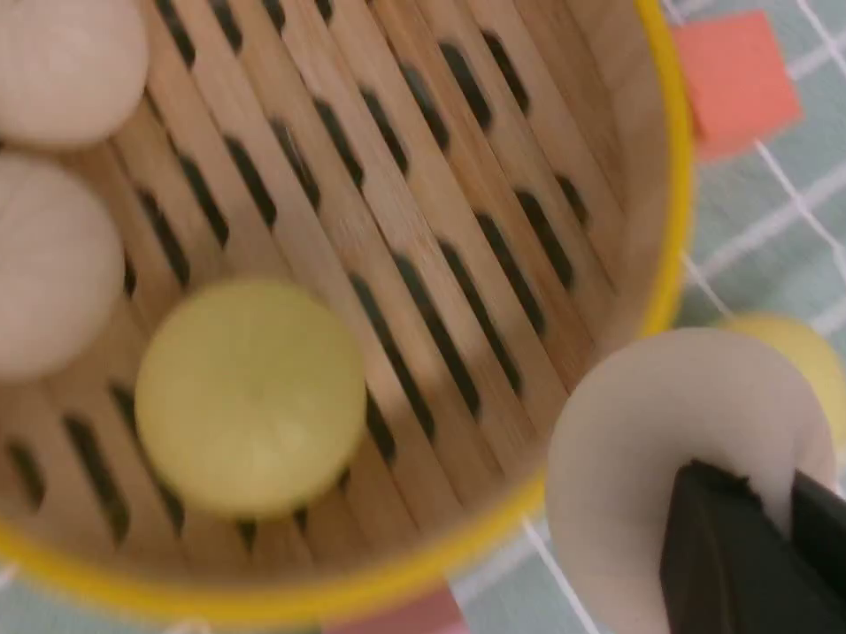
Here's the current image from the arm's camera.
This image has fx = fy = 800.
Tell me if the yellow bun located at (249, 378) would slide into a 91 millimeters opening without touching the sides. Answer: yep
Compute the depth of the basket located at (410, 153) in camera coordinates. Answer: 234 millimeters
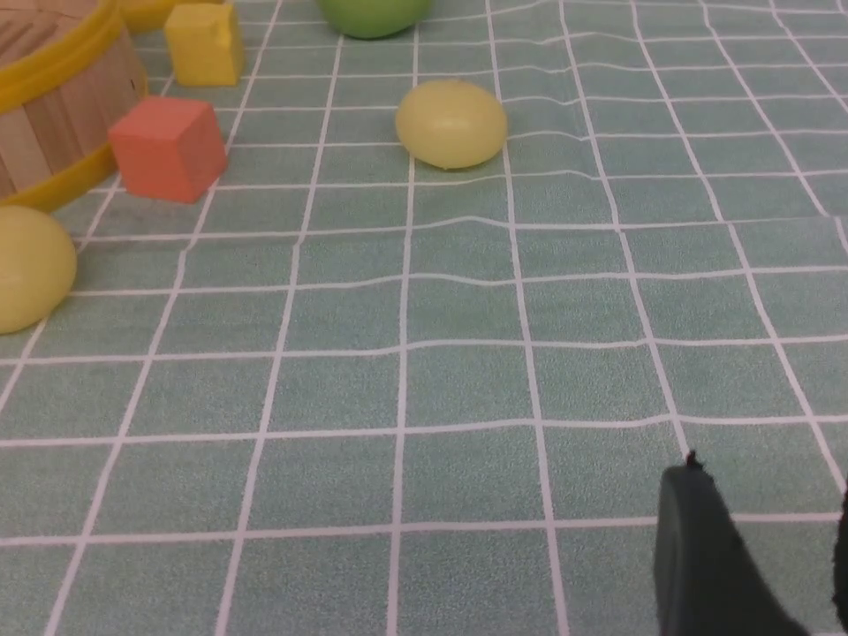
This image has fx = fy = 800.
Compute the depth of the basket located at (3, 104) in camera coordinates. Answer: 370 millimeters
